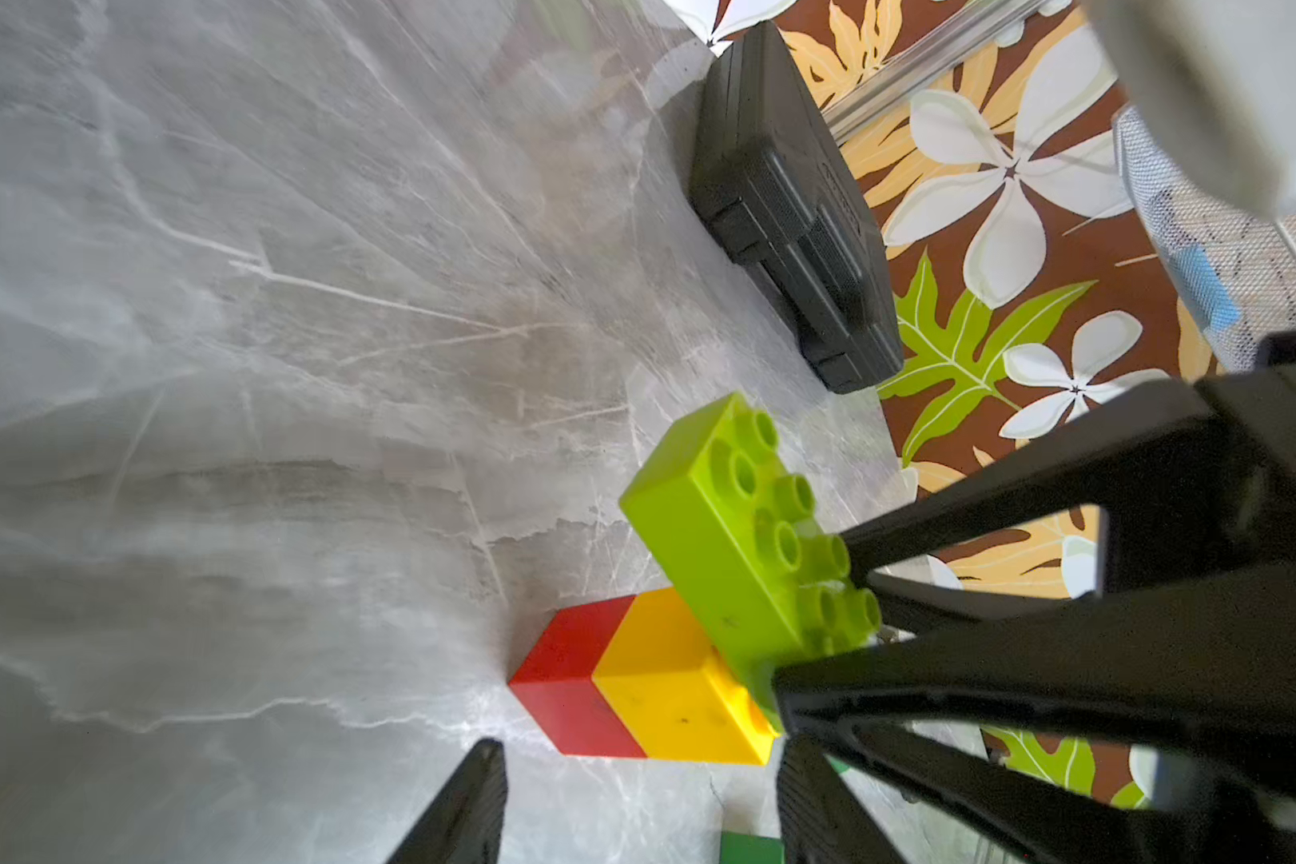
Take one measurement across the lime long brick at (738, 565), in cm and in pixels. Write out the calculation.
Real size: about 3.1 cm
Edge pixels: (686, 601), (812, 515)
Size in the image = sqrt((812 - 686)^2 + (601 - 515)^2) = 153 px
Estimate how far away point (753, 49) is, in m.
0.405
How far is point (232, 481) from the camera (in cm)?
12.9
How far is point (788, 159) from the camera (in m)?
0.343
